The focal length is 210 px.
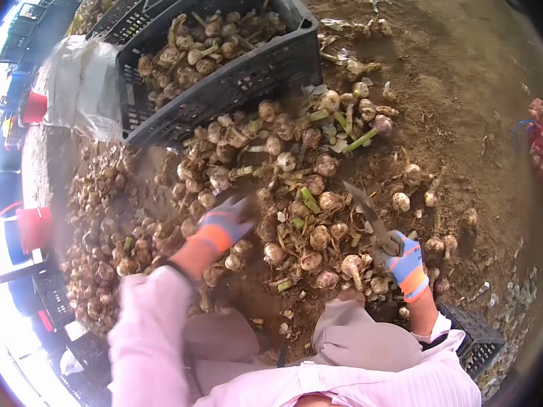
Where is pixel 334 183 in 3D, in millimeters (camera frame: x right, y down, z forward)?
(150, -48, 482)

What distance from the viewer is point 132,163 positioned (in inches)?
23.41

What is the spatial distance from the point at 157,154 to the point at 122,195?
25.1 centimetres

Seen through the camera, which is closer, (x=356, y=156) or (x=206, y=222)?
(x=206, y=222)

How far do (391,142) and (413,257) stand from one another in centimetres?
29.9

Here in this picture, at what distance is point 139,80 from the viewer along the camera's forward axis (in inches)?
15.71

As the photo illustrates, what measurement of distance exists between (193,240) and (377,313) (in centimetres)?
53.6

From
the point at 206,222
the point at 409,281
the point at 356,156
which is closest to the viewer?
the point at 409,281

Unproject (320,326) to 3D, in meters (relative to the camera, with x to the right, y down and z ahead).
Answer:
(0.134, 0.330, 0.479)

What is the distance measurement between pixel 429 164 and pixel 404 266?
317 millimetres

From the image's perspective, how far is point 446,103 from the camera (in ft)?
1.264

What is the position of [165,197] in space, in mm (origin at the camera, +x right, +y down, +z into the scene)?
(-330, -15, 591)

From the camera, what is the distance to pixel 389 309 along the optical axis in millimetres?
467

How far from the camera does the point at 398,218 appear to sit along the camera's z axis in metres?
0.438

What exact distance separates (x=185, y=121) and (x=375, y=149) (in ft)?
1.468

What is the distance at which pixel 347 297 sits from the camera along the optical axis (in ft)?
1.527

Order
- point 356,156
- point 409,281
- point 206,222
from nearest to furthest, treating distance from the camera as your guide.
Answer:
point 409,281 < point 206,222 < point 356,156

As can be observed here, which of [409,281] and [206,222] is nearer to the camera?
[409,281]

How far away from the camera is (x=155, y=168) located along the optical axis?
594mm

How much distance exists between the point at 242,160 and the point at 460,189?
2.050 ft

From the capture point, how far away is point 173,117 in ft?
1.195

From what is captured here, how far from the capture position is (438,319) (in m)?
0.231
